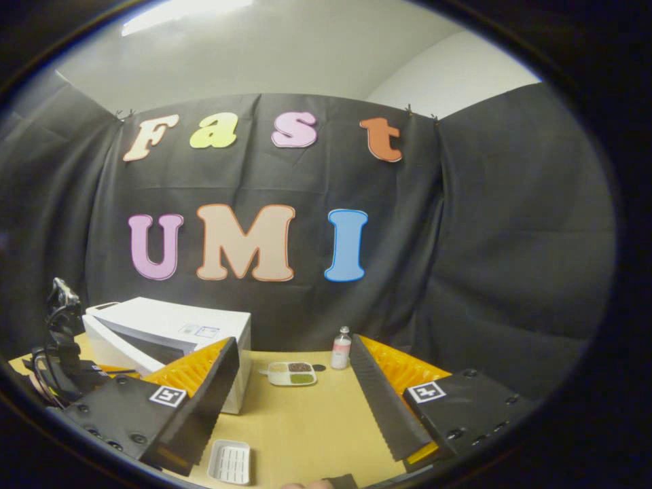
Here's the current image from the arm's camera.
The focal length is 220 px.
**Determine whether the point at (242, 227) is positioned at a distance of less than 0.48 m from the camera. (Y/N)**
N

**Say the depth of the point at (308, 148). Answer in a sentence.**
It's roughly 0.828 m from the lens.

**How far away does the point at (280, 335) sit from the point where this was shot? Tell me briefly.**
0.799 m, roughly.

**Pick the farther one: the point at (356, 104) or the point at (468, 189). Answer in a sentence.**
That would be the point at (356, 104).

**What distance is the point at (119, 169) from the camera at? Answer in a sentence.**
That's 0.631 m.

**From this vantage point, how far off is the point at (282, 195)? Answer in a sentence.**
It's roughly 0.800 m from the lens.

